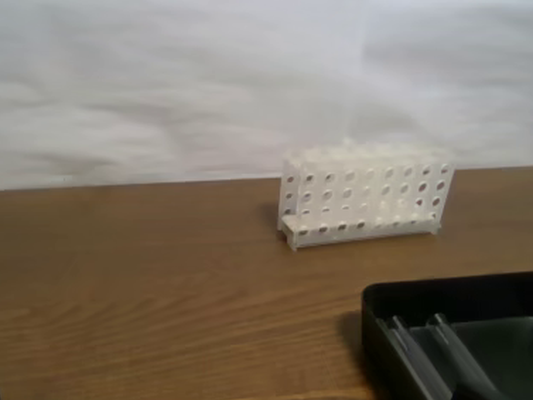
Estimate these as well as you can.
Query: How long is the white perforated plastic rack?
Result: 182 mm
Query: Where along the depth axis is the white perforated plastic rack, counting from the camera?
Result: 473 mm
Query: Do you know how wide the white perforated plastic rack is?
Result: 100 mm
